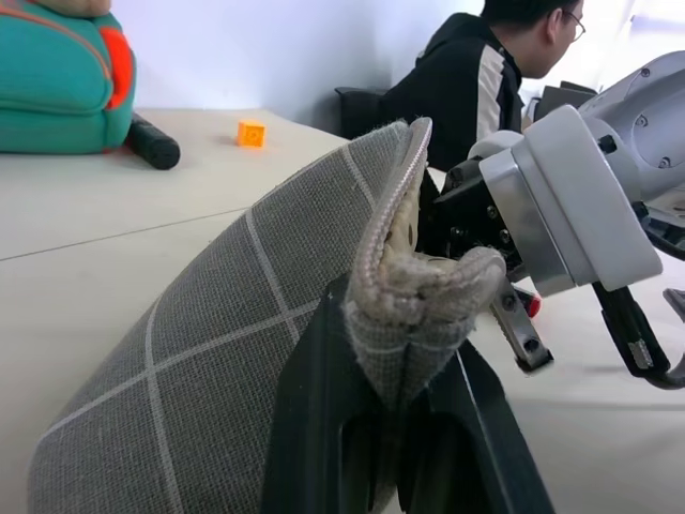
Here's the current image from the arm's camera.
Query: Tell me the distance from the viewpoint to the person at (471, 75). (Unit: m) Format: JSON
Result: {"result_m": 0.952}
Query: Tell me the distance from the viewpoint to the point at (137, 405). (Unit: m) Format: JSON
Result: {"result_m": 0.106}
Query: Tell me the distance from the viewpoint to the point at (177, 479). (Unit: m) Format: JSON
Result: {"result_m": 0.093}
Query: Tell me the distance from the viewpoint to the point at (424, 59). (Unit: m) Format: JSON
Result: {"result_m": 1.050}
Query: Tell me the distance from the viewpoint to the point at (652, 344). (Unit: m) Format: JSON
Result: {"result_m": 0.154}
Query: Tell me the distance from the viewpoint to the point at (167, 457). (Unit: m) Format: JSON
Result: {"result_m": 0.096}
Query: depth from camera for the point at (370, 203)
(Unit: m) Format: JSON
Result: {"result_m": 0.109}
